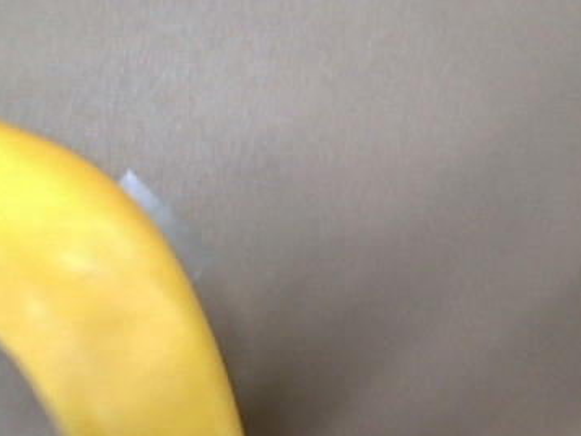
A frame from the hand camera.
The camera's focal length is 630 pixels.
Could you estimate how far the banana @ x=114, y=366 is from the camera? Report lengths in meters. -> 0.119 meters.
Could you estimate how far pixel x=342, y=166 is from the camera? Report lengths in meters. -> 0.163 meters.
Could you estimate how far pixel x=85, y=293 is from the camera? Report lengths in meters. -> 0.117 meters.
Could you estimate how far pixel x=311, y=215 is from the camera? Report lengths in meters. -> 0.161 meters.
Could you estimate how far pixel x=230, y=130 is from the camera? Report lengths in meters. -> 0.157 meters.
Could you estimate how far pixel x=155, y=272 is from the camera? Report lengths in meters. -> 0.122 meters.
